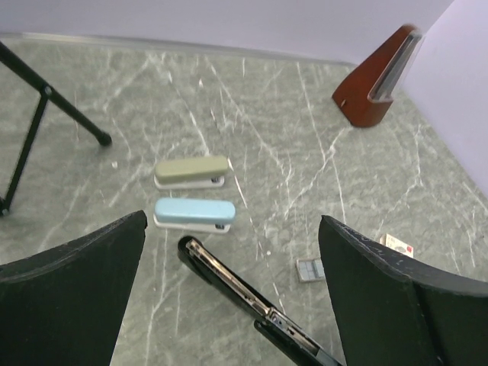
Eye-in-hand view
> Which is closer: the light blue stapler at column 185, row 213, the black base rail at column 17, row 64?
black base rail
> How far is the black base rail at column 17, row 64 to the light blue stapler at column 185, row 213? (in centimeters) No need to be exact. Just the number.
23
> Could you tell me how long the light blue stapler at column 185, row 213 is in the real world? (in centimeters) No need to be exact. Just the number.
10
